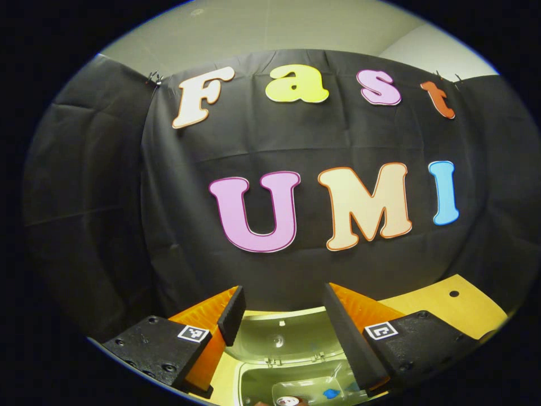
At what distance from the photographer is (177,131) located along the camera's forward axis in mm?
579

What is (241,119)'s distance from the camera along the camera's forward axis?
54.5 cm

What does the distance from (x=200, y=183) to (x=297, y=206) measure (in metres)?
0.344

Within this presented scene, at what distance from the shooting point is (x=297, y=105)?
0.523 metres

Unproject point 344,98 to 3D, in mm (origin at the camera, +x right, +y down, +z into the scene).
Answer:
(256, -431, 503)

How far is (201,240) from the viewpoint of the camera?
615mm

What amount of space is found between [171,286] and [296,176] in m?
0.788

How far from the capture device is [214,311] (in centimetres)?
9.1

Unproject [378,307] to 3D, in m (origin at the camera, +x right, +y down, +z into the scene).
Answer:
(0.068, 0.077, 0.080)

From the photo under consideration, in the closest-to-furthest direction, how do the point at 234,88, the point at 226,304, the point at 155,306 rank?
the point at 226,304
the point at 234,88
the point at 155,306

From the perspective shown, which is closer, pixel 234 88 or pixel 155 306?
pixel 234 88

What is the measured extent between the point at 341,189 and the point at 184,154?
1.866ft

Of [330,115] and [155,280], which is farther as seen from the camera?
[155,280]

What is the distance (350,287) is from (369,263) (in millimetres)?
135

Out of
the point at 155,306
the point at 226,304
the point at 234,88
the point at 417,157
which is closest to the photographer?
the point at 226,304

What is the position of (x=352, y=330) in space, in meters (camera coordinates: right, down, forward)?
(0.039, 0.073, 0.060)

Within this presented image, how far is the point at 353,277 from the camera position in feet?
1.818

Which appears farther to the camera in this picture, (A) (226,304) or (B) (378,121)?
(B) (378,121)

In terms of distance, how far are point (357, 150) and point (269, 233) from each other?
425 mm

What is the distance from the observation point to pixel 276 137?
0.540 m

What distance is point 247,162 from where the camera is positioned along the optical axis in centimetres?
55.9

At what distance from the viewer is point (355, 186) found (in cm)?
52.5

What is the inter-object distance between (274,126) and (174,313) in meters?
1.110
